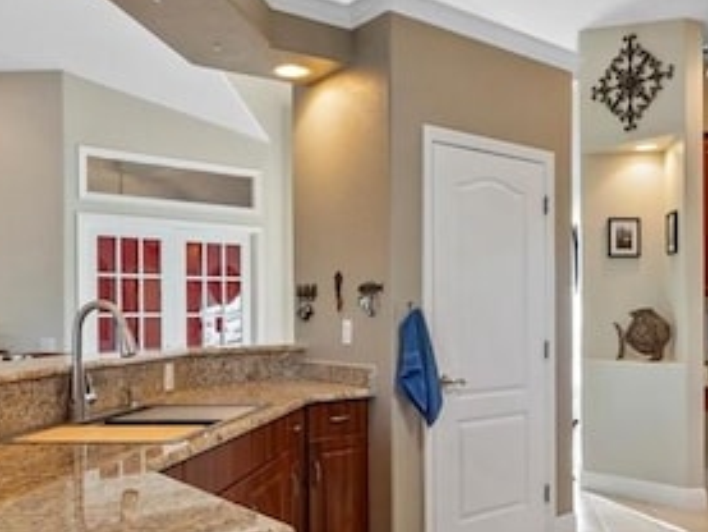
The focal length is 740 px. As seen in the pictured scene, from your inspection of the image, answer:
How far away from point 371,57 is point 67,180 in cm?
401

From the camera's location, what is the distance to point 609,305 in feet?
16.2

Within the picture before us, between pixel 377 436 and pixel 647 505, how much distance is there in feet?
7.18

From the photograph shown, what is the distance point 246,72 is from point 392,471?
6.99 ft

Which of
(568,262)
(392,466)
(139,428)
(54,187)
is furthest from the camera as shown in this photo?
(54,187)

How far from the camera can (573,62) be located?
4.05 metres

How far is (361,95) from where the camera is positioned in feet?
12.0

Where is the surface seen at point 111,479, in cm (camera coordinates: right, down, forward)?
(-48, 45, 163)

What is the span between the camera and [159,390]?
11.0ft

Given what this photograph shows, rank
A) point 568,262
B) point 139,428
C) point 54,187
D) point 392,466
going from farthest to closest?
point 54,187, point 568,262, point 392,466, point 139,428

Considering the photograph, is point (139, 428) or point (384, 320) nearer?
point (139, 428)

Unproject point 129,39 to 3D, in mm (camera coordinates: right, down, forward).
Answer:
(-1657, -1728, 6282)

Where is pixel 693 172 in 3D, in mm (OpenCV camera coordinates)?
(2185, -604, 4471)

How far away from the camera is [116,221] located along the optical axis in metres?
7.05

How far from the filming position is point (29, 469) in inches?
69.7

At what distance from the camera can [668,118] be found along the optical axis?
4568 mm

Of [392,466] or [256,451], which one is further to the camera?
[392,466]

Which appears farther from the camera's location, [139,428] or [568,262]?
[568,262]

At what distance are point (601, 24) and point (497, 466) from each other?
118 inches

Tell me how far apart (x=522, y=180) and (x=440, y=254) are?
0.70 m

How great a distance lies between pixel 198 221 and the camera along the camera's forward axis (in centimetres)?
744

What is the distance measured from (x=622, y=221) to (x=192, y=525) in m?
4.36

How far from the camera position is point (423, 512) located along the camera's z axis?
11.3ft
